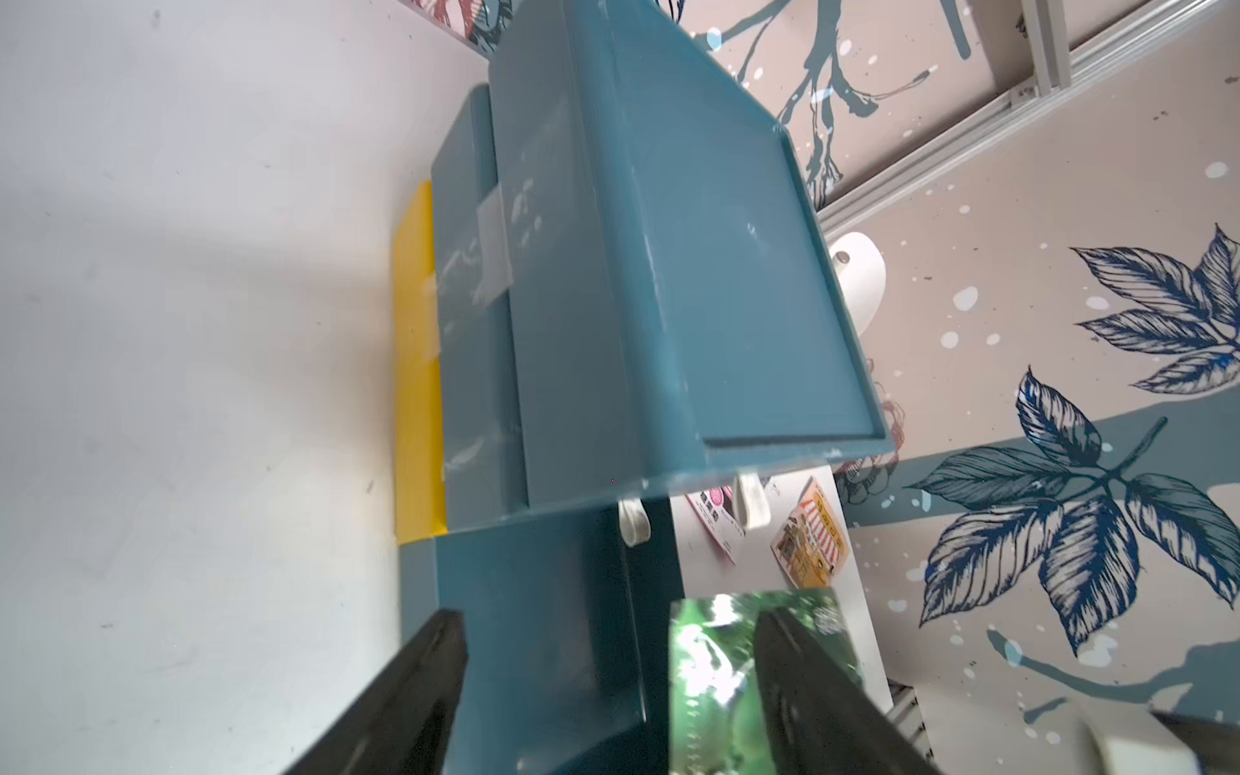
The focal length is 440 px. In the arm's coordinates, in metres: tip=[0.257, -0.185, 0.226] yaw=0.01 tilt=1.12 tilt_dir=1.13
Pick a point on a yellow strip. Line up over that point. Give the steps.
Yellow strip: at (420, 391)
Spot straight below the gripper: (352, 621)
Offset right in the image ~ -0.006 m (as if seen from straight overhead; perspective puts the point's pixel right of the landing spot)
Offset up in the image ~ 0.107 m
Image right, in the arm's axes = (cos(yaw), sin(yaw)) = (cos(0.01), sin(0.01)) = (1.000, 0.010)
Image up, in the arm's axes = (-sin(yaw), cos(yaw)) = (-0.010, 1.000)
Move = offset right * image right + offset up * image up = -0.006 * (1.000, 0.010) + 0.107 * (-0.010, 1.000) = (-0.007, 0.107) m
Goal = tip + move = (0.257, -0.185) + (-0.007, 0.107) = (0.250, -0.078) m
Distance to move = sqrt((-0.007)**2 + 0.107**2) = 0.107 m
Already lined up (within 0.02 m)? 0.107 >= 0.02, so no
